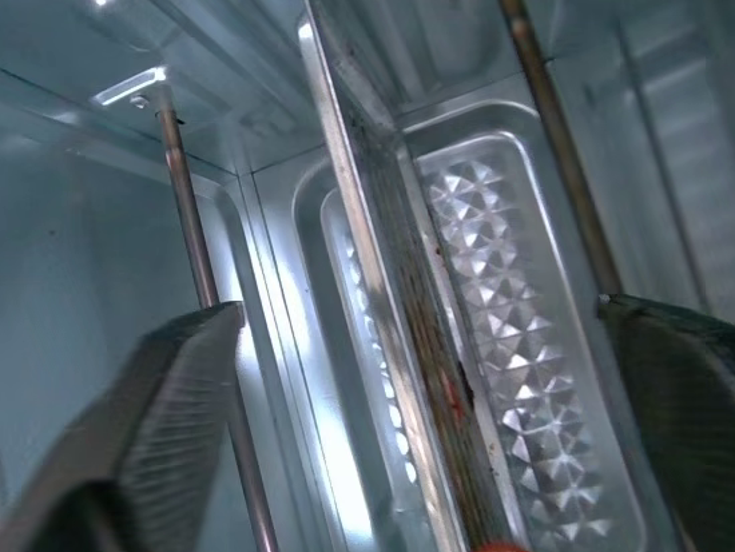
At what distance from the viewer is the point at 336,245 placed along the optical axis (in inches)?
13.53

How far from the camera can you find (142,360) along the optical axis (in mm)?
75

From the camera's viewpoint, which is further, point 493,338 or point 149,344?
point 493,338

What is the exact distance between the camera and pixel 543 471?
0.978 feet

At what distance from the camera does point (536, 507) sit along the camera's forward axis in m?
0.295

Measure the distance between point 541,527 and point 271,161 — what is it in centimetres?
26.6

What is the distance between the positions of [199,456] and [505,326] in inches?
10.06

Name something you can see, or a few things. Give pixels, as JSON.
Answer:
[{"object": "tray", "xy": [396, 341]}]

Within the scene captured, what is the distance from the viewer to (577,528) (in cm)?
29.0

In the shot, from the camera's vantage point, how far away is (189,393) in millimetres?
73

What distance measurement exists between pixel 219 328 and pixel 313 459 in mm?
258

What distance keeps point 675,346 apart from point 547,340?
233mm

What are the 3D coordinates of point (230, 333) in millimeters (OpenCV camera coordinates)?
(-24, 10, 94)

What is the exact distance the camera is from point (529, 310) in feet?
0.996

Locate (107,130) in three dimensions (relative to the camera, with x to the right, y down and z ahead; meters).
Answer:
(-0.109, -0.061, 0.218)

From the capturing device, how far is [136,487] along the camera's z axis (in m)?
0.063

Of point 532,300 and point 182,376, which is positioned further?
point 532,300
